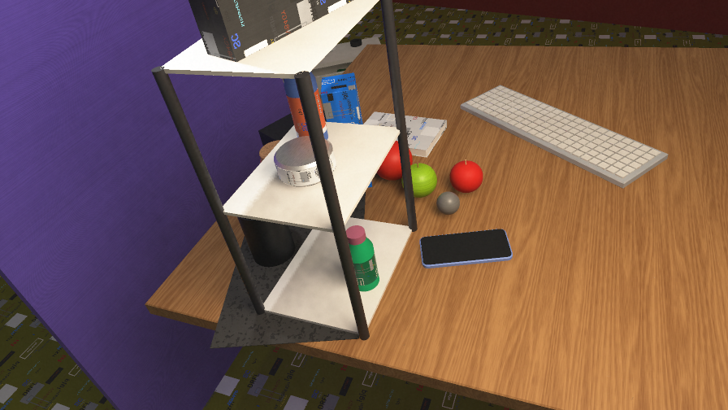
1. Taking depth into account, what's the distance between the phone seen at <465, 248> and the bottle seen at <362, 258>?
About 7.6 inches.
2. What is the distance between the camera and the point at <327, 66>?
About 90.6 inches.
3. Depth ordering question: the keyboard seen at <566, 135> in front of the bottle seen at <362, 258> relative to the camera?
No.
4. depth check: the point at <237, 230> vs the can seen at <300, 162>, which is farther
The point at <237, 230>.
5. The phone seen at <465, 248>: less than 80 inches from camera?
Yes.
